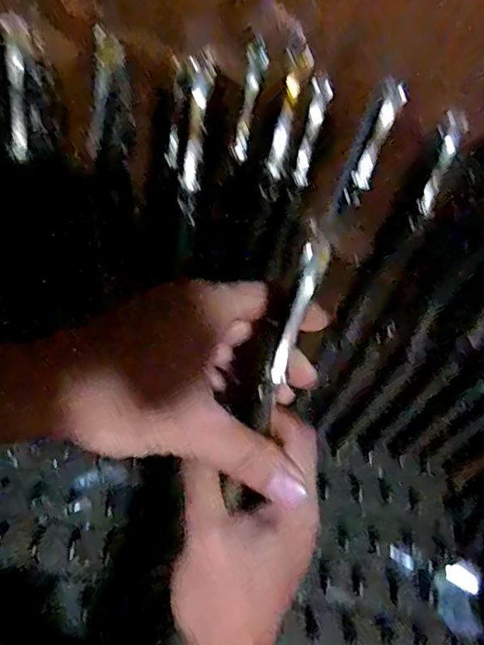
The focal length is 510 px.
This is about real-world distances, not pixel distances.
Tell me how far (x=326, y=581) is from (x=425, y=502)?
170 millimetres

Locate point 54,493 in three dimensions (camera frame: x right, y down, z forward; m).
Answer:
(-0.242, 0.221, 0.660)

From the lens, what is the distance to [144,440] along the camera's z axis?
8.64 inches

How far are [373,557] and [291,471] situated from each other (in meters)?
0.540

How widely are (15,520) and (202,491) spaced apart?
0.472 m

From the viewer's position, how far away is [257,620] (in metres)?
0.274

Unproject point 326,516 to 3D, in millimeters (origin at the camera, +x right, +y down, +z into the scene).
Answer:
(115, 263, 699)

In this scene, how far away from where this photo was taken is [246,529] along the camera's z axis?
0.272 metres

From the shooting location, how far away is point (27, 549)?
623 millimetres

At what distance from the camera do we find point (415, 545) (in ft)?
2.255

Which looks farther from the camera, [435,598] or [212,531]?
[435,598]

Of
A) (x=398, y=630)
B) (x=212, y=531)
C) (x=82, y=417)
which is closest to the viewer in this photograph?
(x=82, y=417)

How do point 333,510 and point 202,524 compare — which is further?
point 333,510

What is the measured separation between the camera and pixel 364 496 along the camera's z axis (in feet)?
2.322

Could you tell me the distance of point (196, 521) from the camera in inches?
10.61

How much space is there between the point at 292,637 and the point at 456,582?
222mm

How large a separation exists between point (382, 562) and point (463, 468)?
0.549 feet

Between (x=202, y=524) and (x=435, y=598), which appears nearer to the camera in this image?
(x=202, y=524)

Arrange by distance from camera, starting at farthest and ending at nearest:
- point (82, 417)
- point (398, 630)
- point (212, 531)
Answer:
point (398, 630)
point (212, 531)
point (82, 417)

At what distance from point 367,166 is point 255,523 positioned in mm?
226

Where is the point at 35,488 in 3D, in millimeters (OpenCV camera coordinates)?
(-266, 213, 657)

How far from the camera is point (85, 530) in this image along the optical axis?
2.116 ft

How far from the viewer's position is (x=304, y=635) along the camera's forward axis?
0.651 meters
